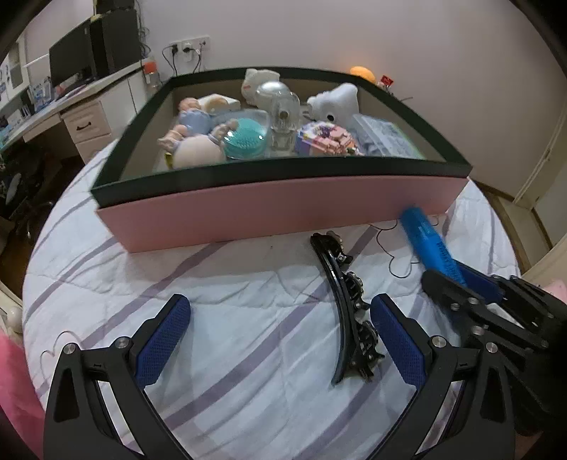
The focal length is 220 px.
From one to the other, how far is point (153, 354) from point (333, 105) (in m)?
0.241

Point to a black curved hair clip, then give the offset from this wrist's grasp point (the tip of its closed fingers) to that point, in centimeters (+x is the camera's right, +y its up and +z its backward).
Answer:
(349,304), offset (4.0, -0.5, 1.9)

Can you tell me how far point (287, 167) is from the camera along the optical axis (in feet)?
0.335

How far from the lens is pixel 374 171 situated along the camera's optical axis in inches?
4.46

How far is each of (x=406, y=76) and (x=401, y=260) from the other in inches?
55.46

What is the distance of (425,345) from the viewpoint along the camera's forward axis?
0.198ft

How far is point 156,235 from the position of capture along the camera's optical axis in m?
0.117

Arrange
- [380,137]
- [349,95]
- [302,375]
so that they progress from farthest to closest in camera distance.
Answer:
[349,95]
[380,137]
[302,375]

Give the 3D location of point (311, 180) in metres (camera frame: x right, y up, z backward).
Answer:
(0.017, 0.027, -0.109)

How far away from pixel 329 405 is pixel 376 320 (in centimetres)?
5.1

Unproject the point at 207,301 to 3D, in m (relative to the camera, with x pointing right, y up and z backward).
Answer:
(-0.039, -0.038, -0.113)

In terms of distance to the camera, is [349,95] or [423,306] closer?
[423,306]

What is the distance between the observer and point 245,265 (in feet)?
0.420

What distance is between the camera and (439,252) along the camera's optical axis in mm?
124

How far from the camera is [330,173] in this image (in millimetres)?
109

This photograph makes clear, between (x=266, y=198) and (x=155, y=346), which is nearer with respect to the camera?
(x=155, y=346)

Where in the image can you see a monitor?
[71,64]

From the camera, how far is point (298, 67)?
23.7 cm
